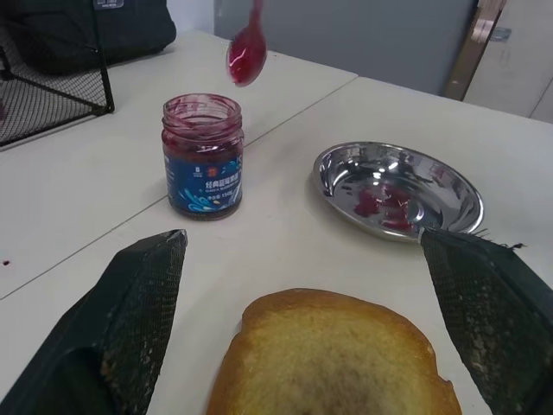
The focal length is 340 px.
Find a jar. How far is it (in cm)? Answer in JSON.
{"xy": [202, 136], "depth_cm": 22.1}
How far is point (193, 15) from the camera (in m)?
0.754
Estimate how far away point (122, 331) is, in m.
0.061
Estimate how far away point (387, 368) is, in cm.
16.0
